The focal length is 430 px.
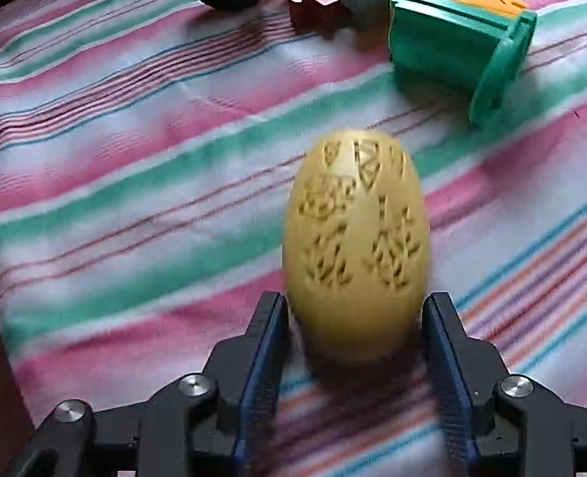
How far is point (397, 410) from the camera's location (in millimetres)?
111

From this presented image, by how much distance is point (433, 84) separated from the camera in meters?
0.173

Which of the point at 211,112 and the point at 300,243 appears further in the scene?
the point at 211,112

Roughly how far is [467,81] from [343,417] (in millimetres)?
137

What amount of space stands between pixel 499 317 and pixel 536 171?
0.064 m

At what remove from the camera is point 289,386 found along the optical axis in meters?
0.119

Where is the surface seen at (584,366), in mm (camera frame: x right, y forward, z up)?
(88, 106, -43)

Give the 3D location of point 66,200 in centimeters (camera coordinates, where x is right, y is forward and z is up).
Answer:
(-9.8, 16.4, 1.3)

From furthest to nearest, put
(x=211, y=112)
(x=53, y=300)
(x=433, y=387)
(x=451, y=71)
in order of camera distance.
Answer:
(x=211, y=112) > (x=451, y=71) > (x=53, y=300) > (x=433, y=387)

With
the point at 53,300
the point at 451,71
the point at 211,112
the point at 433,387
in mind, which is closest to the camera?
the point at 433,387

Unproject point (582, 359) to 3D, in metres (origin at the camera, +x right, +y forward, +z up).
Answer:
(0.088, 0.107, -0.041)

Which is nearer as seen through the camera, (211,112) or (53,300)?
(53,300)

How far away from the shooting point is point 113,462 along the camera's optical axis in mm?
72

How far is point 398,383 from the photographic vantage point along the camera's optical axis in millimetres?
115

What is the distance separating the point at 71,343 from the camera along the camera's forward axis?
0.131 meters

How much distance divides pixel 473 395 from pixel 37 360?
0.450 feet

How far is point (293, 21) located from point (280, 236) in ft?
0.430

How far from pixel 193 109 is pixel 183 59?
0.134 feet

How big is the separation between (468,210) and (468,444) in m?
0.092

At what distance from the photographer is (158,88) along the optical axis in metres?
0.194

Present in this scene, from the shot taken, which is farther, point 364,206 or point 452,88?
point 452,88

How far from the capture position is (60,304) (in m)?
0.139

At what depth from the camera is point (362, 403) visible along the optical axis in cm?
11.4
